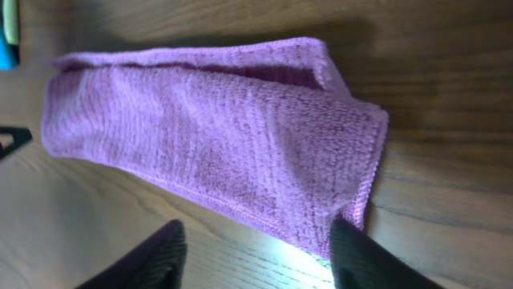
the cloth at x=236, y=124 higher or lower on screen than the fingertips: Higher.
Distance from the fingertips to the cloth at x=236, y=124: 3 in.
